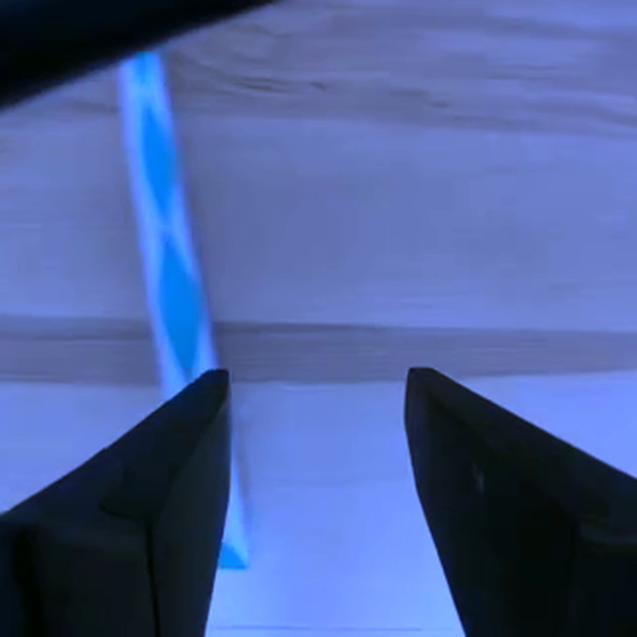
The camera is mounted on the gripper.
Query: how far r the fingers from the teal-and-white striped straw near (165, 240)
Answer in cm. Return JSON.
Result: {"answer_cm": 5.0}
